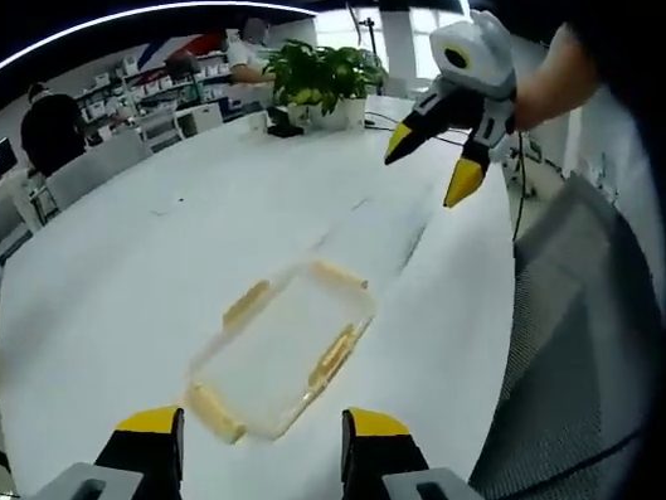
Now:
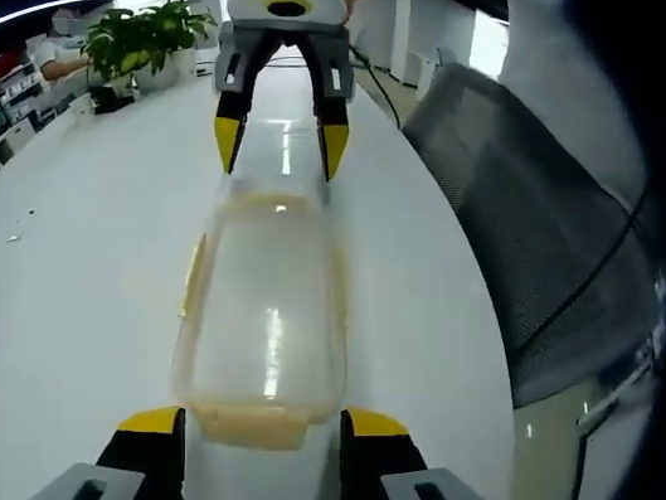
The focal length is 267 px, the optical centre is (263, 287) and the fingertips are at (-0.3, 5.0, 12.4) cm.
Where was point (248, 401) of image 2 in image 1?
[219, 397]
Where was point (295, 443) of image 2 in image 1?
[228, 439]
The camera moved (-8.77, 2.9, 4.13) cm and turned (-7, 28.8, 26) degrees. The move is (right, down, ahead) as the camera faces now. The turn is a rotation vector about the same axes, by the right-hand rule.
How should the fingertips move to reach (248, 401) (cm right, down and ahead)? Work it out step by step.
Match in image 1: (219, 397)
Lens distortion: small
With the camera's turn undone = (219, 397) rotated by (7, -28.8, -26) degrees = (126, 419)
Disparity in x = 126 − 248 = -122 px
Pixels from centre = 126 − 263 = -137 px
Depth = (focal length × move right − pixels from centre × move ahead) / disparity = (267 × (-8.77) − (-137) × 4.13) / (-122) = (-2341.59 − (-565.81)) / (-122) = -1775.78 / (-122) = 14.6 cm
Right of the camera ≈ -0.8 cm
Down from the camera ≈ 6.6 cm
From the fingertips = (right, down, depth) − fingertips = (-0.8, 6.6, 14.6) − (-0.3, 5.0, 12.4) = (-0.5, 1.6, 2.2) cm
Between the fingers? no
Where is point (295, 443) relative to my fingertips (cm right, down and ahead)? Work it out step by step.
Match in image 1: (228, 439)
Lens distortion: significant, but it mostly cancels in the depth
With the camera's turn undone = (228, 439) rotated by (7, -28.8, -26) degrees = (158, 447)
Disparity in x = 158 − 295 = -137 px
Pixels from centre = 158 − 263 = -105 px
Depth = (focal length × move right − pixels from centre × move ahead) / disparity = (267 × (-8.77) − (-105) × 4.13) / (-137) = (-2341.59 − (-433.65)) / (-137) = -1907.94 / (-137) = 13.9 cm
Right of the camera ≈ 1.9 cm
Down from the camera ≈ 9.3 cm
From the fingertips = (right, down, depth) − fingertips = (1.9, 9.3, 13.9) − (-0.3, 5.0, 12.4) = (2.2, 4.3, 1.5) cm
Between the fingers? no
